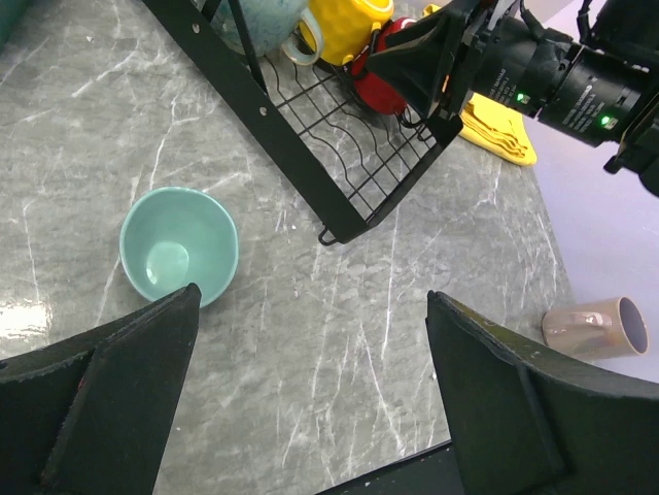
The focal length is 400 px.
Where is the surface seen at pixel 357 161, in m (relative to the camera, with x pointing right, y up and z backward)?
(0.038, 0.114, -0.519)

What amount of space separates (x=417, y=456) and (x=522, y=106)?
0.361 m

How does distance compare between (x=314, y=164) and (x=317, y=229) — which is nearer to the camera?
(x=314, y=164)

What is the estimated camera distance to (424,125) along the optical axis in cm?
60.5

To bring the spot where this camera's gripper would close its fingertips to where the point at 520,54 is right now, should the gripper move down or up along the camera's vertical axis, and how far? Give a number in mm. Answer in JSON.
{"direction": "up", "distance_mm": 156}

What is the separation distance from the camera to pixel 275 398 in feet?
1.195

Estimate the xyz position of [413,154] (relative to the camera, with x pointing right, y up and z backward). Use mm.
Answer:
(125, 140, -590)

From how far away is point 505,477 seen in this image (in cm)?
8.3

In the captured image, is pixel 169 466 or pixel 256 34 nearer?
pixel 169 466

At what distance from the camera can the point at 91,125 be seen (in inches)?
13.56

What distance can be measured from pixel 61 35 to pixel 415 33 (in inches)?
12.34

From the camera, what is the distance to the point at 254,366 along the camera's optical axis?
1.190 ft

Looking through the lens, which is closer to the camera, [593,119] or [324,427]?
[593,119]

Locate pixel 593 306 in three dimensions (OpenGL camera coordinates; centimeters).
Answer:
(39.1, -8.3, -58.7)

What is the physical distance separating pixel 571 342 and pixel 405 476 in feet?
1.179

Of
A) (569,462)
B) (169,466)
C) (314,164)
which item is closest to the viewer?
(569,462)

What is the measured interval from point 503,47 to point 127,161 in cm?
31.6

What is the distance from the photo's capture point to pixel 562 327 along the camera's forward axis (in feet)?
2.000

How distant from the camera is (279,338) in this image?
1.261 feet

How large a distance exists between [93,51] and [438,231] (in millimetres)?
453

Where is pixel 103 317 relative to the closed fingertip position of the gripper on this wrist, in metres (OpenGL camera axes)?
(-0.167, -0.034, -0.158)

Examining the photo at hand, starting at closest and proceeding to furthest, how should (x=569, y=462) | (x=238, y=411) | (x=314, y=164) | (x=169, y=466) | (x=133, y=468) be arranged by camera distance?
(x=569, y=462), (x=133, y=468), (x=169, y=466), (x=238, y=411), (x=314, y=164)

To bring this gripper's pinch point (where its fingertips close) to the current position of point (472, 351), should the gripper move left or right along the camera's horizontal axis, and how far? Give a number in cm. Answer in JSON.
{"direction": "right", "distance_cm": 4.2}

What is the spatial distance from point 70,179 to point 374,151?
35.7 cm

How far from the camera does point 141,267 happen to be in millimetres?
322

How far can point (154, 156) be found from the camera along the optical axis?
0.369 metres

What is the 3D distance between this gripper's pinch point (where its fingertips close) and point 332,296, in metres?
0.287
